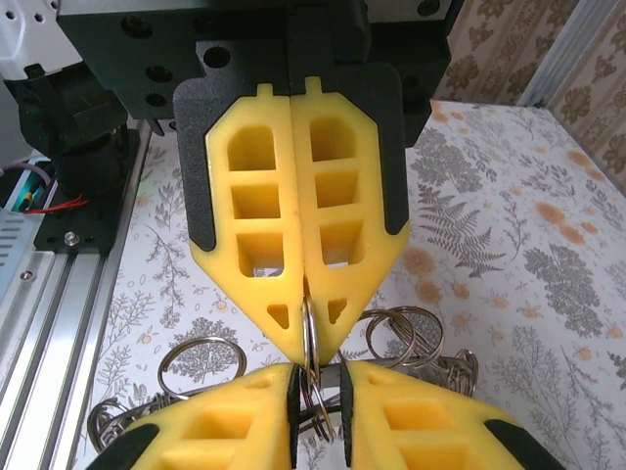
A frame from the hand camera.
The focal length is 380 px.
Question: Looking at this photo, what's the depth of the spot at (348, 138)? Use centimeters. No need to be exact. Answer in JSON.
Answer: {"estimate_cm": 9}

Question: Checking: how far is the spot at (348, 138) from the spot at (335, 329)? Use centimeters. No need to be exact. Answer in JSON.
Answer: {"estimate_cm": 5}

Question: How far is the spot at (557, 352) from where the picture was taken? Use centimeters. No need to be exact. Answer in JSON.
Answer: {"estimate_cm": 39}

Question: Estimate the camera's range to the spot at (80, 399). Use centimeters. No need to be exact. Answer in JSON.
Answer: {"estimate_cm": 30}

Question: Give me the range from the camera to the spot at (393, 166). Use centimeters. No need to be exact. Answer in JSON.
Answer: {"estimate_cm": 9}

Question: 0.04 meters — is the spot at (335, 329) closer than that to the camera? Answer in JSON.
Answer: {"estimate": false}

